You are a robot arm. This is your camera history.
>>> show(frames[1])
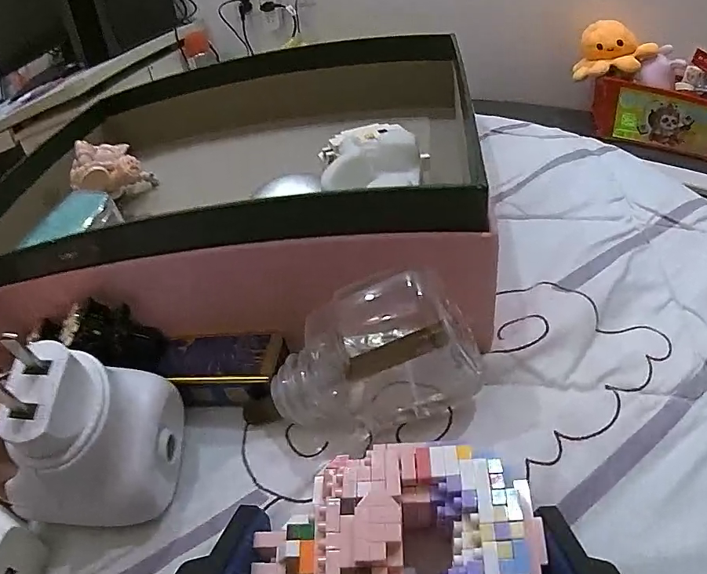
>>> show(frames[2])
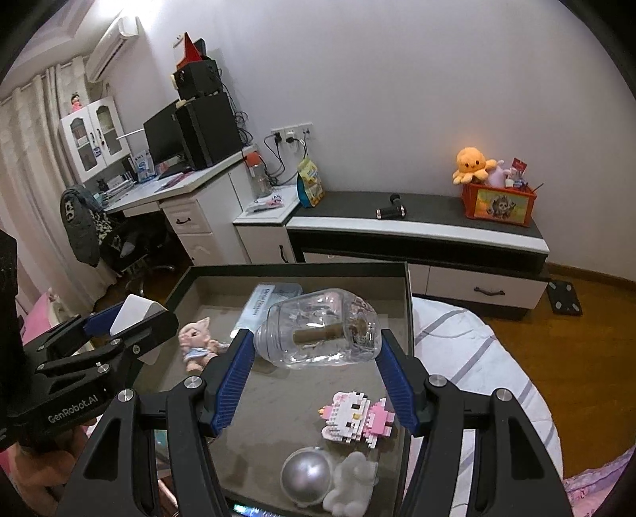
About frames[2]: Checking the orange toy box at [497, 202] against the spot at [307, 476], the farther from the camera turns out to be the orange toy box at [497, 202].
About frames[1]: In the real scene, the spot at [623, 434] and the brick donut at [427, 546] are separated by 6.6 cm, point to point.
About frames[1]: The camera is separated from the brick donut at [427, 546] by 10.1 cm.
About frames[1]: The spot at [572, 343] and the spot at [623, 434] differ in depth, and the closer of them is the spot at [623, 434].
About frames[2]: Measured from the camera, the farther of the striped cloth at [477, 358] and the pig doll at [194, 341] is the pig doll.
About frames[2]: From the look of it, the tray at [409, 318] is 19.6 cm from the camera.
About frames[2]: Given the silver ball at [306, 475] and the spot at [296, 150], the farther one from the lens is the spot at [296, 150].
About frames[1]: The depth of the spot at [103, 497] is 11.2 cm.
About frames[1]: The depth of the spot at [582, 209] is 20.7 cm.
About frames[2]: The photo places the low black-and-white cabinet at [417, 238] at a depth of 87.6 cm.
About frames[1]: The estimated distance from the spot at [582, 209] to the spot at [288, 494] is 17.7 cm.
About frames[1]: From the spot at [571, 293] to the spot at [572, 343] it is 2.5 cm.
